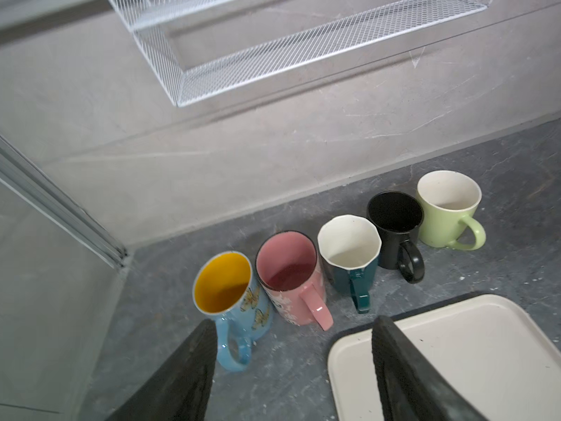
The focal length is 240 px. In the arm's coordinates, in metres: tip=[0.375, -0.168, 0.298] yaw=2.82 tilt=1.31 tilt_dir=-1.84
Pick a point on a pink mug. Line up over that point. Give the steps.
Pink mug: pixel (288, 262)
Spot straight below the gripper: below the image
Offset right in the image ≈ -0.046 m
Offset up in the image ≈ 0.183 m
Image right, in the arm's axes = (cos(yaw), sin(yaw)) = (cos(2.82), sin(2.82)) = (-0.949, 0.316)
Image up, in the arm's axes = (-sin(yaw), cos(yaw)) = (-0.316, -0.949)
Move = offset right * image right + offset up * image up = -0.046 * (-0.949, 0.316) + 0.183 * (-0.316, -0.949) = (-0.014, -0.188) m
New position = tip + move = (0.375, -0.168) + (-0.014, -0.188) = (0.361, -0.356) m
Distance to move = sqrt((-0.014)^2 + (-0.188)^2) = 0.189 m
Lined up before moving (within 0.02 m)? 0.189 >= 0.02, so no
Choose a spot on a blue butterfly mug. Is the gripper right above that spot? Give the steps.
Blue butterfly mug: pixel (242, 310)
Spot straight below the gripper: below the image
Offset right in the image ≈ -0.100 m
Offset up in the image ≈ 0.102 m
Image right, in the arm's axes = (cos(yaw), sin(yaw)) = (cos(2.82), sin(2.82)) = (-0.949, 0.316)
Image up, in the arm's axes = (-sin(yaw), cos(yaw)) = (-0.316, -0.949)
Move = offset right * image right + offset up * image up = -0.100 * (-0.949, 0.316) + 0.102 * (-0.316, -0.949) = (0.063, -0.128) m
New position = tip + move = (0.375, -0.168) + (0.063, -0.128) = (0.438, -0.296) m
Distance to move = sqrt(0.063^2 + (-0.128)^2) = 0.143 m
Lined up (within 0.02 m)? 0.143 >= 0.02, so no
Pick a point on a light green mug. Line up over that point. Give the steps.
Light green mug: pixel (447, 192)
Spot straight below the gripper: below the image
Offset right in the image ≈ 0.223 m
Offset up in the image ≈ 0.255 m
Image right, in the arm's axes = (cos(yaw), sin(yaw)) = (cos(2.82), sin(2.82)) = (-0.949, 0.316)
Image up, in the arm's axes = (-sin(yaw), cos(yaw)) = (-0.316, -0.949)
Move = offset right * image right + offset up * image up = 0.223 * (-0.949, 0.316) + 0.255 * (-0.316, -0.949) = (-0.292, -0.172) m
New position = tip + move = (0.375, -0.168) + (-0.292, -0.172) = (0.083, -0.340) m
Distance to move = sqrt((-0.292)^2 + (-0.172)^2) = 0.339 m
Lined up before moving (within 0.02 m)? 0.339 >= 0.02, so no
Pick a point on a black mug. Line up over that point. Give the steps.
Black mug: pixel (393, 209)
Spot straight below the gripper: below the image
Offset right in the image ≈ 0.135 m
Offset up in the image ≈ 0.245 m
Image right, in the arm's axes = (cos(yaw), sin(yaw)) = (cos(2.82), sin(2.82)) = (-0.949, 0.316)
Image up, in the arm's axes = (-sin(yaw), cos(yaw)) = (-0.316, -0.949)
Move = offset right * image right + offset up * image up = 0.135 * (-0.949, 0.316) + 0.245 * (-0.316, -0.949) = (-0.206, -0.190) m
New position = tip + move = (0.375, -0.168) + (-0.206, -0.190) = (0.169, -0.358) m
Distance to move = sqrt((-0.206)^2 + (-0.190)^2) = 0.280 m
Lined up before moving (within 0.02 m)? 0.280 >= 0.02, so no
